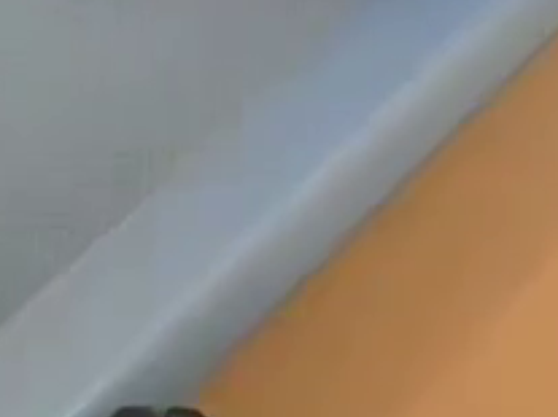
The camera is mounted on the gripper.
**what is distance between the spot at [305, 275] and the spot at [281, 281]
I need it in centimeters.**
0.5cm

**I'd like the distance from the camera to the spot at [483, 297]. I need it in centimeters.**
14.8cm

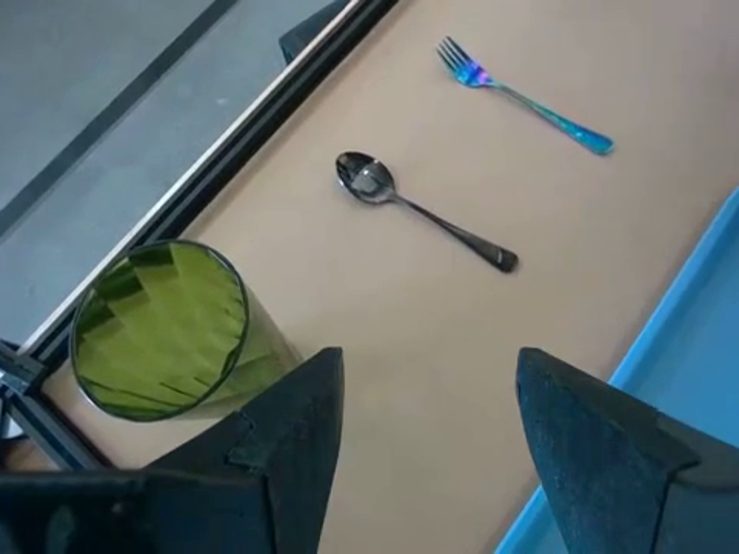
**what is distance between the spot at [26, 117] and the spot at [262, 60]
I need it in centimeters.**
88.4cm

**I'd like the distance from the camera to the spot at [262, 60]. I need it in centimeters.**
173.2cm

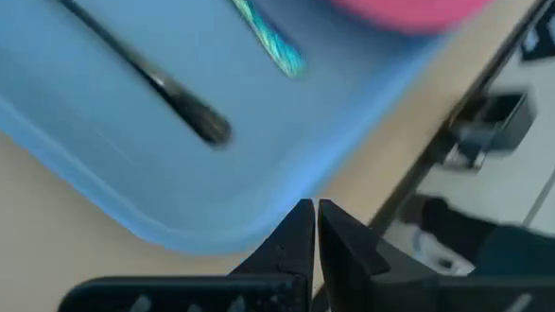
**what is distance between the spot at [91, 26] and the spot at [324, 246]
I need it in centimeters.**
15.2cm

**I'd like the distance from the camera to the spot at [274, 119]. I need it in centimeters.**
19.5cm

